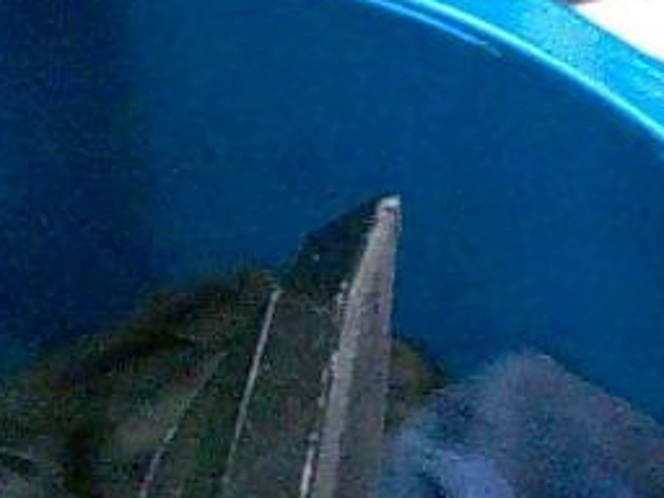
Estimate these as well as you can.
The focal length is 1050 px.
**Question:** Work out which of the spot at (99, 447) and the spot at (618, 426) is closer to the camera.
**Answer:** From the camera's viewpoint, the closer of the spot at (99, 447) and the spot at (618, 426) is the spot at (618, 426).

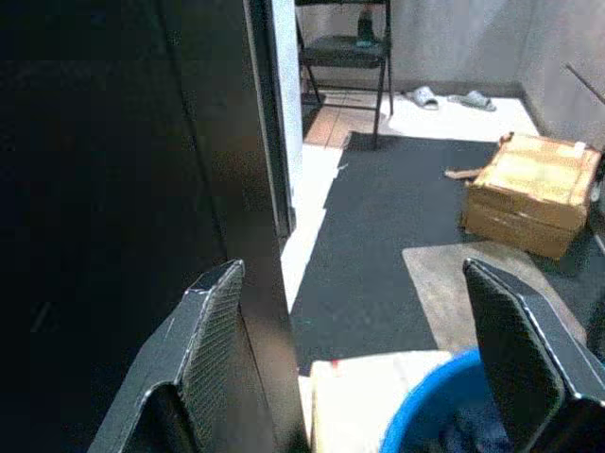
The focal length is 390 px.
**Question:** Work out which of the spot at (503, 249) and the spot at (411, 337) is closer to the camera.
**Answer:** From the camera's viewpoint, the closer of the spot at (503, 249) and the spot at (411, 337) is the spot at (411, 337).

